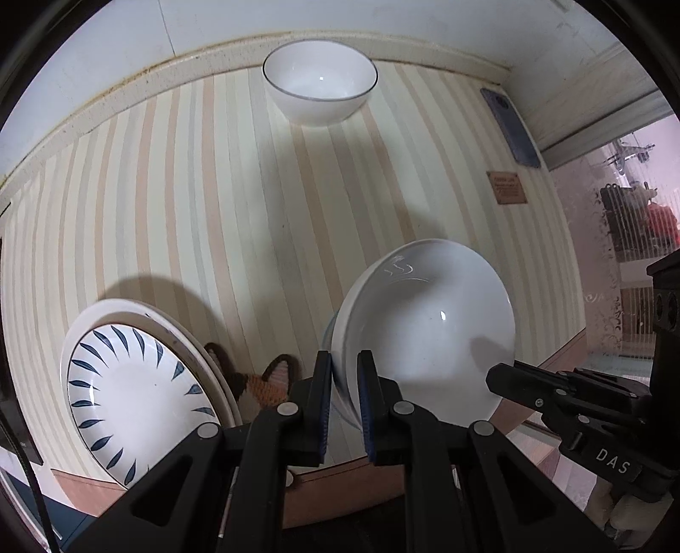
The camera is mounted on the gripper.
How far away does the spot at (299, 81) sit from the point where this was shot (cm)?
25.4 centimeters
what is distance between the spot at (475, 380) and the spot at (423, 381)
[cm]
3.7 centimeters
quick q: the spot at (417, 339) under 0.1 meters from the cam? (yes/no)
no
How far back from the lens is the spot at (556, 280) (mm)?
334 millimeters
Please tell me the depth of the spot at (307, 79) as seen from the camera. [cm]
25.5 centimeters
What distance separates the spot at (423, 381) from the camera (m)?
0.164 meters
